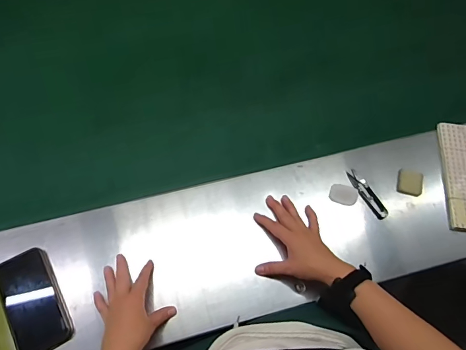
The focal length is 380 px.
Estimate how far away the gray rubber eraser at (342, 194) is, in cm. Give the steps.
Opposite edges: (329, 191), (358, 198)
True size ≈ 5.2 cm
Size in the image = √((358 − 329)² + (198 − 191)²) = 30 px
Depth = focal length × true size / size in the image = 380 × 5.2 / 30 = 65.9 cm
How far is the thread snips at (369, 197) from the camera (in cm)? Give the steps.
Opposite edges: (346, 171), (383, 219)
True size ≈ 10.8 cm
Size in the image = √((383 − 346)² + (219 − 171)²) = 61 px
Depth = focal length × true size / size in the image = 380 × 10.8 / 61 = 67.3 cm
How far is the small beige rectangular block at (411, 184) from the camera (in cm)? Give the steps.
Opposite edges: (409, 170), (409, 195)
True size ≈ 4.6 cm
Size in the image = 195 − 170 = 25 px
Depth = focal length × true size / size in the image = 380 × 4.6 / 25 = 69.9 cm
